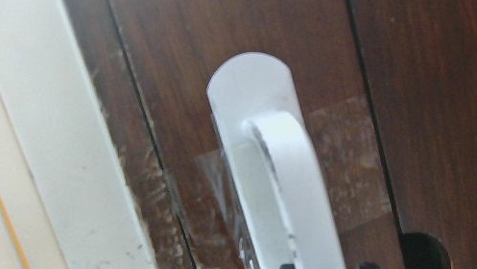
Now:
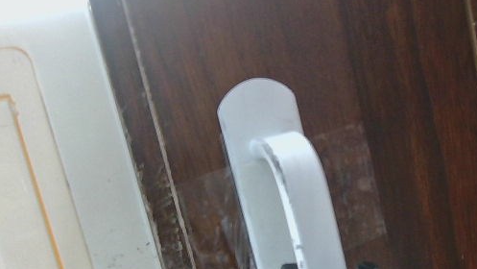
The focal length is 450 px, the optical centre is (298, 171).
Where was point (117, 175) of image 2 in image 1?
[94, 161]
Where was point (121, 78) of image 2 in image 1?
[89, 31]
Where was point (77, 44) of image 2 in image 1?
out of view
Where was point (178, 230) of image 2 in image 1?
[175, 229]
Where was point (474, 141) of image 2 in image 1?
out of view
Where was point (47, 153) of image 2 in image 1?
[1, 135]
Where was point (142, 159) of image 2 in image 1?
[124, 140]
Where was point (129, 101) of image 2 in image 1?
[101, 62]
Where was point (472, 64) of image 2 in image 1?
out of view
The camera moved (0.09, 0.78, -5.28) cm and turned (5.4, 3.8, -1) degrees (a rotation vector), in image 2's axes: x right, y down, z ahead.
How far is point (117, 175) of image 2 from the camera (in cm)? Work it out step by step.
In image 1: (94, 161)
Lens distortion: small
Corrected for the turn = (94, 161) rotated by (-5.4, -3.8, 1) degrees = (56, 200)
Shift in x = 56 - 117 = -61 px
Pixels from centre = 56 - 298 = -242 px
Depth = (focal length * move right - pixels from centre * move ahead) / shift = (450 * 0.09 - (-242) * (-5.28)) / (-61) = (40.5 - 1277.76) / (-61) = -1237.26 / (-61) = 20.3 cm
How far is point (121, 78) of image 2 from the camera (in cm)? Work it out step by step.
In image 1: (89, 31)
Lens distortion: small
Corrected for the turn = (89, 31) rotated by (-5.4, -3.8, 1) degrees = (60, 69)
Shift in x = 60 - 121 = -61 px
Pixels from centre = 60 - 298 = -238 px
Depth = (focal length * move right - pixels from centre * move ahead) / shift = (450 * 0.09 - (-238) * (-5.28)) / (-61) = (40.5 - 1256.64) / (-61) = -1216.14 / (-61) = 19.9 cm
